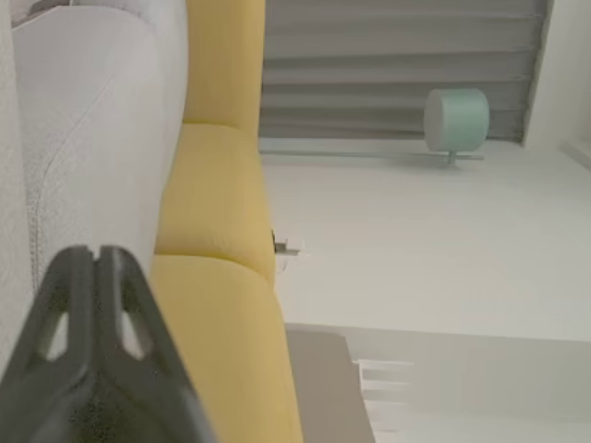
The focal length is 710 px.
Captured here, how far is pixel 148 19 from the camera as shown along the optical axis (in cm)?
165.1

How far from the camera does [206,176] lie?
89.01 inches

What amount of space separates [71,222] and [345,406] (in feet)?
4.17

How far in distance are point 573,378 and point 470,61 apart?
1981mm

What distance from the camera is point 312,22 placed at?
3.63m

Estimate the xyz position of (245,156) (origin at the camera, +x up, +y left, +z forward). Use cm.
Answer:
(23.5, 18.2, 256.8)

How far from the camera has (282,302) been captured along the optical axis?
2.22 meters

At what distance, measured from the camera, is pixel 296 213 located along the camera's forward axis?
2898 millimetres

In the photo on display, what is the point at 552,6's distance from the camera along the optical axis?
3646mm

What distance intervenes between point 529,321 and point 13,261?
209.0 centimetres

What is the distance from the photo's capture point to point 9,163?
0.35 metres

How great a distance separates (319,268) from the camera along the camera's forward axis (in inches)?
97.45

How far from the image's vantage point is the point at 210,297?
1.61 m

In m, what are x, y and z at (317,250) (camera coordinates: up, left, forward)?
(-0.103, -0.065, 2.582)

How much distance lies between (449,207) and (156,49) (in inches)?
71.83

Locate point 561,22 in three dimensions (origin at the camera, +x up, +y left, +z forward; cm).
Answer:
(92.9, -119.3, 368.8)
